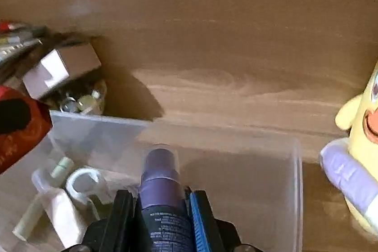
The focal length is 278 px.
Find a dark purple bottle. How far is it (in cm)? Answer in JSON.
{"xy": [163, 238], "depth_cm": 9.2}
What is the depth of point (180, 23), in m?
0.287
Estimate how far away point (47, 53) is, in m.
0.294
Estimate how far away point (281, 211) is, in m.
0.231
